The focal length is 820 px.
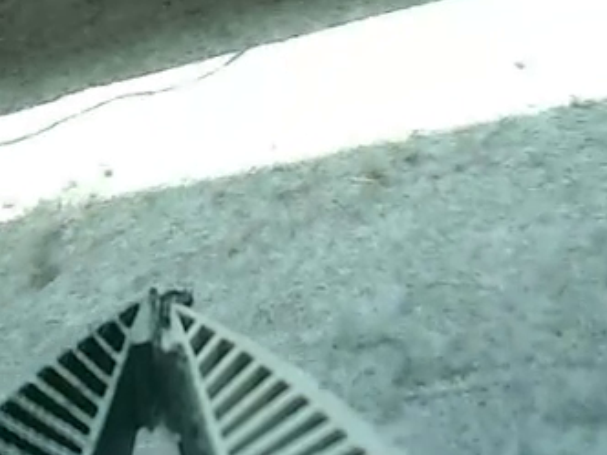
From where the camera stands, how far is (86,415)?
0.338 feet

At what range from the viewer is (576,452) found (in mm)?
213

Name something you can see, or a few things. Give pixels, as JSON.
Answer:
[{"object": "thin wire", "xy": [57, 123]}]

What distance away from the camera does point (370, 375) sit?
0.236 m

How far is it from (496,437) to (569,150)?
0.108 meters

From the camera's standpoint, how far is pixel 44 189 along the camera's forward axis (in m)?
0.313

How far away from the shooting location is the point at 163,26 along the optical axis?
0.381 m

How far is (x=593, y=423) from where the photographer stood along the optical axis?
0.218m

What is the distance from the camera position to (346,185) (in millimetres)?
288

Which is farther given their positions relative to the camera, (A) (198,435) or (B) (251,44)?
(B) (251,44)

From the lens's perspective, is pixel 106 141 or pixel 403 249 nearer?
pixel 403 249

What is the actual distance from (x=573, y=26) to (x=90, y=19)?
22.1 centimetres

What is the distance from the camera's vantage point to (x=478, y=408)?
22.5cm

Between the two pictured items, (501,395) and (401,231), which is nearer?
(501,395)

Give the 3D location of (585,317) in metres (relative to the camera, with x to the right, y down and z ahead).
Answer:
(0.076, 0.024, 0.239)

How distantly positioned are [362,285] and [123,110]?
0.466 feet

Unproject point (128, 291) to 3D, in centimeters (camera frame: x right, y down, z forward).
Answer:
(-5.8, 2.1, 27.0)

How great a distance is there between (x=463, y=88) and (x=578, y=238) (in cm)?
8.1
